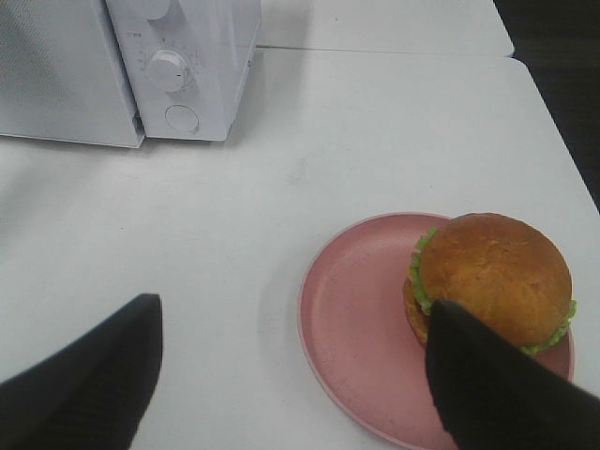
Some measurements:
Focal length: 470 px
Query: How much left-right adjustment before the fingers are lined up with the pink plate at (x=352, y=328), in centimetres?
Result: 4.6 centimetres to the right
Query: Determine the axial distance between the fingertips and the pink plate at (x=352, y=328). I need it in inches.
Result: Approx. 8.5 inches
